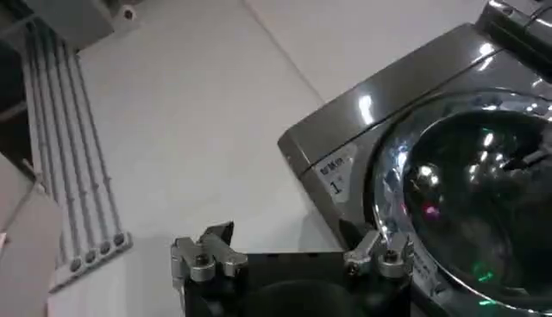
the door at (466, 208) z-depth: 0.66 m
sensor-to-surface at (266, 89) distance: 1.88 m
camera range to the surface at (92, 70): 2.39 m
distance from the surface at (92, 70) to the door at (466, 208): 2.79 m
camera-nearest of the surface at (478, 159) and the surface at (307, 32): The surface at (478, 159)
